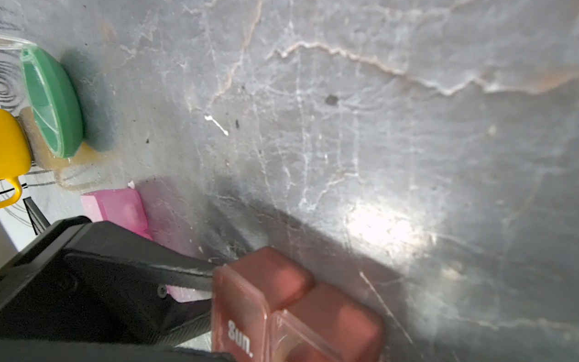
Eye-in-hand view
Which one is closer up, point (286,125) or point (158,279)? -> Point (286,125).
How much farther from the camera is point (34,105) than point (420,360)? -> 0.196 meters.
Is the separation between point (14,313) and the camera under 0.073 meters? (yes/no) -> No.
